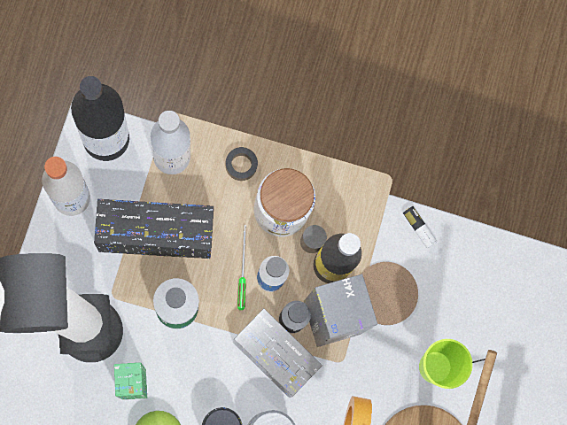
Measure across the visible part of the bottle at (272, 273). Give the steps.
Real size ≈ 4.4 cm
Edges: (259, 267), (285, 280)
Size in the image = √((285 − 259)² + (280 − 267)²) = 29 px
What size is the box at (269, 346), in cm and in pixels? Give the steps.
Real size ≈ 12.3 cm
Edges: (248, 325), (305, 381)
Size in the image = √((305 − 248)² + (381 − 325)²) = 80 px
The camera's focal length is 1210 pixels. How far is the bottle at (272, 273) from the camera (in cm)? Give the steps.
Distance = focal length × real size / size in the image = 1210 × 4.4 / 29 = 183.6 cm
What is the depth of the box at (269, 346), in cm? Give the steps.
Distance = focal length × real size / size in the image = 1210 × 12.3 / 80 = 186.0 cm
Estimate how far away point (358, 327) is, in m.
1.742
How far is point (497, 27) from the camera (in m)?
2.755
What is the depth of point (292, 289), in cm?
193.9
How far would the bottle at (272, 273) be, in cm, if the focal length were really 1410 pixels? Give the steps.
Distance = focal length × real size / size in the image = 1410 × 4.4 / 29 = 213.9 cm
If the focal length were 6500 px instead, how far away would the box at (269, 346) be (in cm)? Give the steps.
Distance = focal length × real size / size in the image = 6500 × 12.3 / 80 = 999.4 cm
